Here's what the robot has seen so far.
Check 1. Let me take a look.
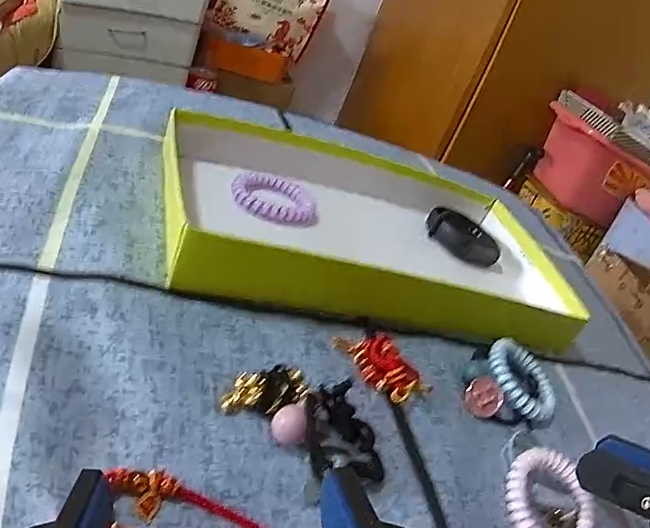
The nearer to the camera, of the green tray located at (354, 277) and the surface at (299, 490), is the surface at (299, 490).
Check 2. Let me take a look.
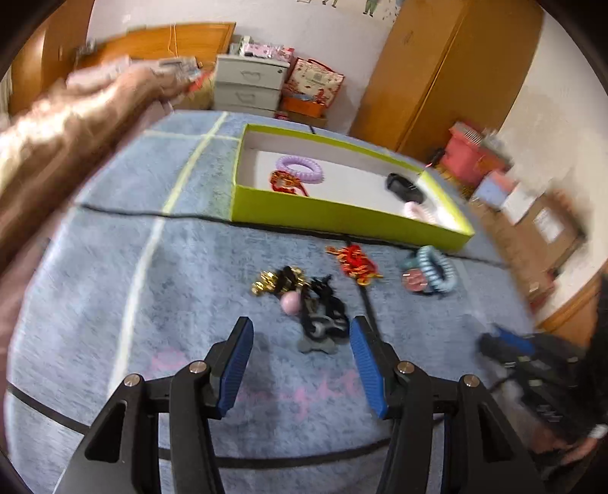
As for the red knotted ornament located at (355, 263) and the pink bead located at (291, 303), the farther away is the red knotted ornament.
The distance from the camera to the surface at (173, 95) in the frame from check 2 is 68.1cm.
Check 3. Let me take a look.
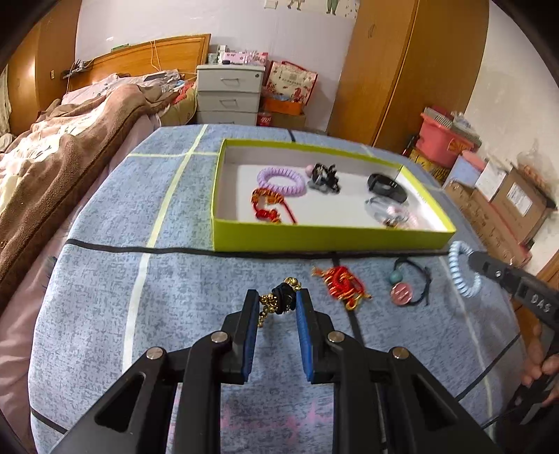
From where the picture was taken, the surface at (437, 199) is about 30.8cm away.
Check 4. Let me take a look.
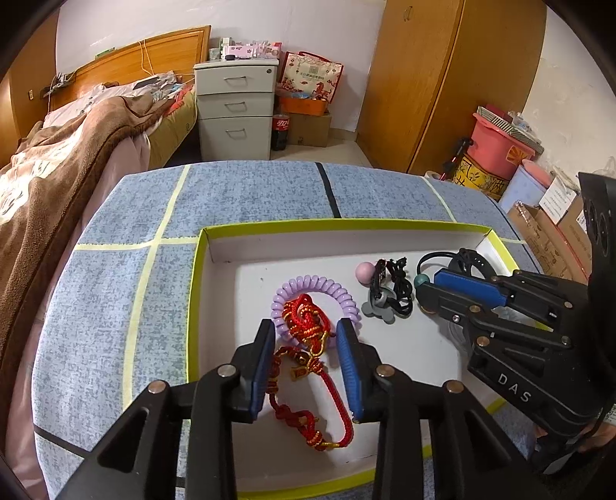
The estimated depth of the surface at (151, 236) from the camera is 16.7cm.
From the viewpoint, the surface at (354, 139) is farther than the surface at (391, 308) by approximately 140.2cm.
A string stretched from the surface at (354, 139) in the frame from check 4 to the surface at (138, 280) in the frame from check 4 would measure 176.2cm.
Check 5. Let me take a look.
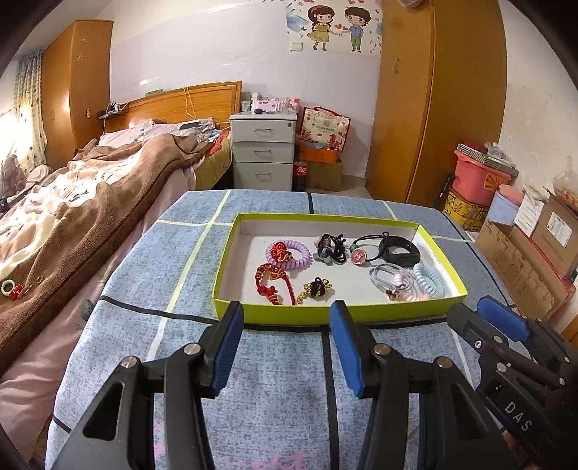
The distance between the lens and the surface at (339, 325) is 9.9cm.
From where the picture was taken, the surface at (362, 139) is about 155.5cm away.
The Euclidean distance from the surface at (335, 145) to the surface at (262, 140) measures 57.8cm.
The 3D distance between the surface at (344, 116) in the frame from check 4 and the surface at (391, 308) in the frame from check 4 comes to 168.1cm.
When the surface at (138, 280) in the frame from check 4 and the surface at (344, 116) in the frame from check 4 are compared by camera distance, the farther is the surface at (344, 116) in the frame from check 4.
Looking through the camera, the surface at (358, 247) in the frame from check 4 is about 17.7cm away.
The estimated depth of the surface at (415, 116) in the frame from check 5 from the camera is 81.3cm.
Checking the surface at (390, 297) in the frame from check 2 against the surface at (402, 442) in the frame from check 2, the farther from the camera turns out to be the surface at (390, 297) in the frame from check 2.
